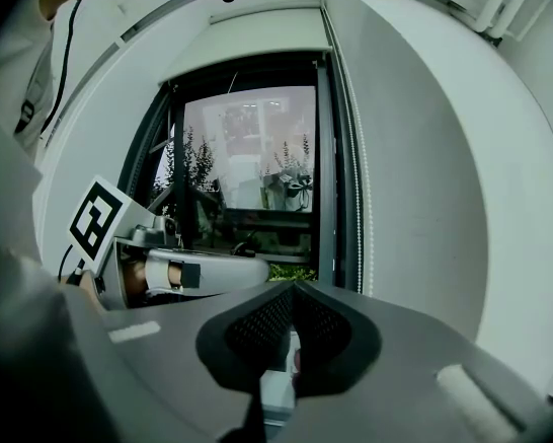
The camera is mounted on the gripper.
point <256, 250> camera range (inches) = 27.5
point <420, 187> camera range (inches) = 4.1
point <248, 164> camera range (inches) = 23.3
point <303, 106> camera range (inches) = 19.2
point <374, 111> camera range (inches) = 7.2
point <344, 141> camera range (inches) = 11.3
